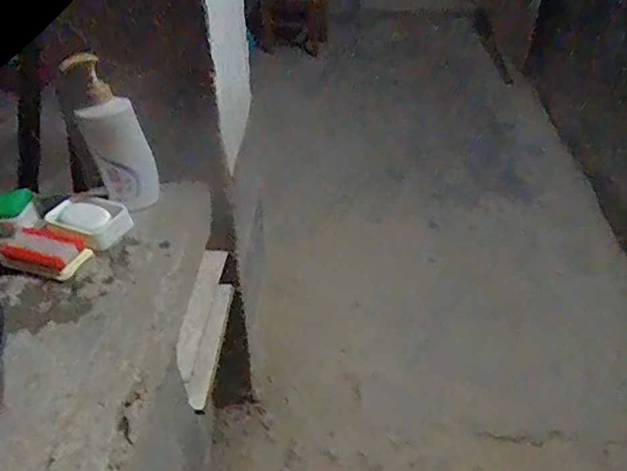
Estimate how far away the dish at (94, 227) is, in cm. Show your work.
Endpoints: (44, 216), (133, 225)
Physical span ≈ 14.2 cm
Apparent span = √((133 - 44)² + (225 - 216)²) = 89 px
Focal length ≈ 520 px
Distance = focal length × physical span / apparent span = 520 × 14.2 / 89 = 83.0 cm
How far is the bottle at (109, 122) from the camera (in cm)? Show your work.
Endpoints: (77, 53), (143, 209)
Physical span ≈ 26.5 cm
Apparent span = √((143 - 77)² + (209 - 53)²) = 169 px
Distance = focal length × physical span / apparent span = 520 × 26.5 / 169 = 81.5 cm
